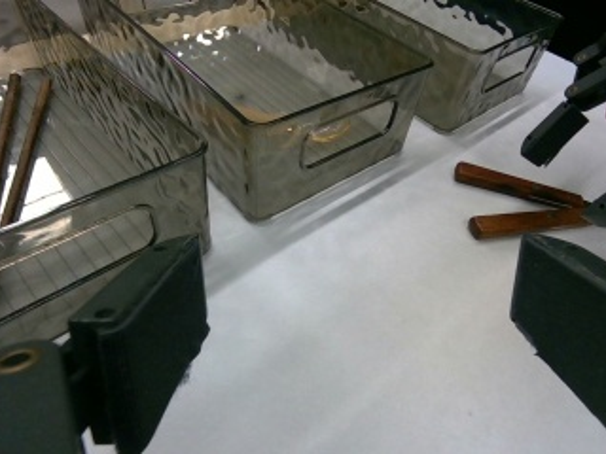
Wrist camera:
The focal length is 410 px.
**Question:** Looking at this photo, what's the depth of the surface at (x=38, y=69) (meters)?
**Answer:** ~0.357 m

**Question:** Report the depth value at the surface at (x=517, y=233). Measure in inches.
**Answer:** ~10.9 in

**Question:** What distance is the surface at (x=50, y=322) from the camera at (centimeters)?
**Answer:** ~19.3 cm

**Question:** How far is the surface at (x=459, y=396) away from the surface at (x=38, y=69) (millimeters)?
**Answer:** ~403 mm

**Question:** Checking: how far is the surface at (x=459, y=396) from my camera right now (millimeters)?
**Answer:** ~201 mm

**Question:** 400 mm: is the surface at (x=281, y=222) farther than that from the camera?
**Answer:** no

